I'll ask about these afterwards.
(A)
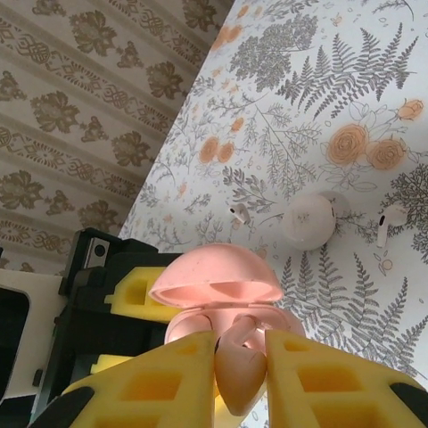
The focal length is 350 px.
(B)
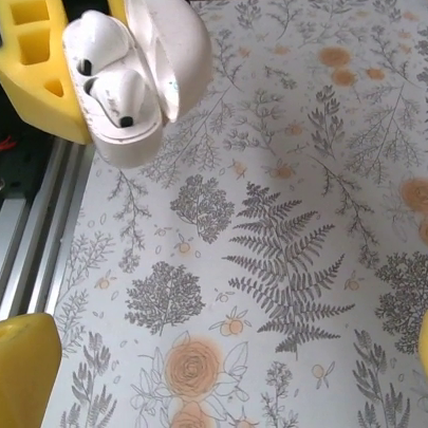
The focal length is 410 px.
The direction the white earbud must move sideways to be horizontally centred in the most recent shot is right.
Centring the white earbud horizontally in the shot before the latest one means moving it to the left.
